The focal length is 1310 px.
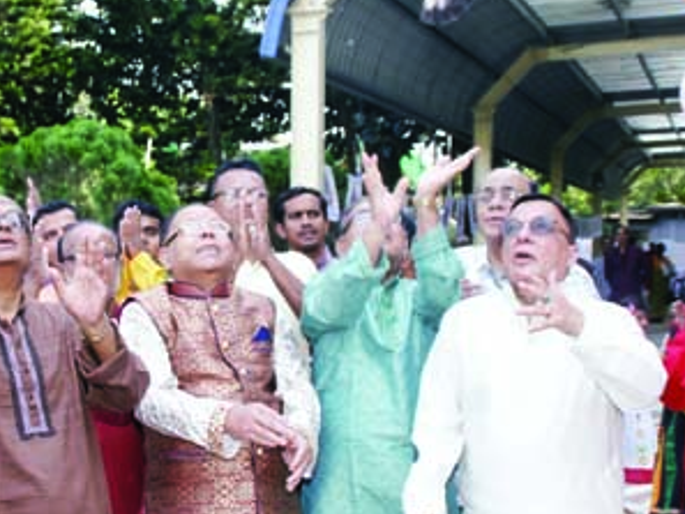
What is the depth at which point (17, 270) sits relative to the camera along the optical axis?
3.83 meters

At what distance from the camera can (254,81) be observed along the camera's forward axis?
20.9m

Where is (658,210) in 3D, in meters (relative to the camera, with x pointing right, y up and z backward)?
(7.63, 1.12, -32.72)

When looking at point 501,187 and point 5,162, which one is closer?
point 501,187

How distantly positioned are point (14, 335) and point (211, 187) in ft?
4.59

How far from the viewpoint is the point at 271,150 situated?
66.4 ft

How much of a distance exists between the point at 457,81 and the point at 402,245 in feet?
36.2

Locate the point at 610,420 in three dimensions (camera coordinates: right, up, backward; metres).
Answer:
(0.73, -0.45, -3.68)

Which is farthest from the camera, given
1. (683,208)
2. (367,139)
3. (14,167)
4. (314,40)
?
(683,208)

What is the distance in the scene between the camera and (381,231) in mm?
4070

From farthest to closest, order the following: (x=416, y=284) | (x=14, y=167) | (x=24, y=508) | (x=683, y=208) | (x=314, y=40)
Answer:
1. (x=683, y=208)
2. (x=14, y=167)
3. (x=314, y=40)
4. (x=416, y=284)
5. (x=24, y=508)

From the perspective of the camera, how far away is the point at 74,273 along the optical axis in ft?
12.4

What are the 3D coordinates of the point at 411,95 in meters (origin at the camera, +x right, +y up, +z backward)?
(0.71, 1.68, -13.76)

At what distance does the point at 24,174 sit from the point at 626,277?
10590mm

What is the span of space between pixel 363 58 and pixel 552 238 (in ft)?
28.0

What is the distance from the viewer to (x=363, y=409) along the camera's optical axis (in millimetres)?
4330

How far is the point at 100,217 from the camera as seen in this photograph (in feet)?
44.0

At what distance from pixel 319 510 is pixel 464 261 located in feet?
3.48

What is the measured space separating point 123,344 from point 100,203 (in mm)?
9798

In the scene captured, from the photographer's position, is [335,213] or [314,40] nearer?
[335,213]

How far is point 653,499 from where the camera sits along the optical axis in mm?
4213

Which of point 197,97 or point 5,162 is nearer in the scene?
point 5,162

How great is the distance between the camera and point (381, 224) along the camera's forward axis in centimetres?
406
